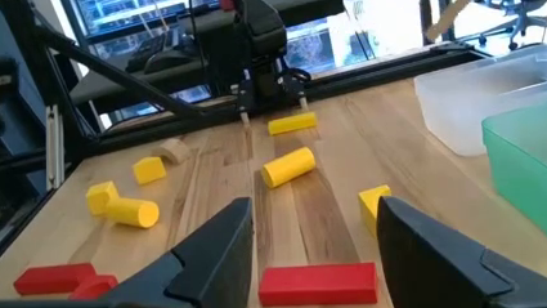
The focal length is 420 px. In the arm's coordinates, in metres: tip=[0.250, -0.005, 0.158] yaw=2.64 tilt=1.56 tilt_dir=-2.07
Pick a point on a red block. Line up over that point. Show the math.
Red block: pixel (340, 284)
Spot straight below the gripper: below the image
Error right in the image ≈ -0.001 m
Error up in the image ≈ 0.158 m
Image right, in the arm's axes = (cos(yaw), sin(yaw)) = (cos(2.64), sin(2.64)) = (-0.877, 0.481)
Image up, in the arm's axes = (-sin(yaw), cos(yaw)) = (-0.481, -0.877)
Move = error right × image right + error up × image up = -0.001 × (-0.877, 0.481) + 0.158 × (-0.481, -0.877) = (-0.075, -0.139) m
Target = tip + move = (0.250, -0.005) + (-0.075, -0.139) = (0.175, -0.144) m
Distance to move = √((-0.075)² + (-0.139)²) = 0.158 m
Already lined up (within 0.02 m)? 0.158 ≥ 0.02, so no
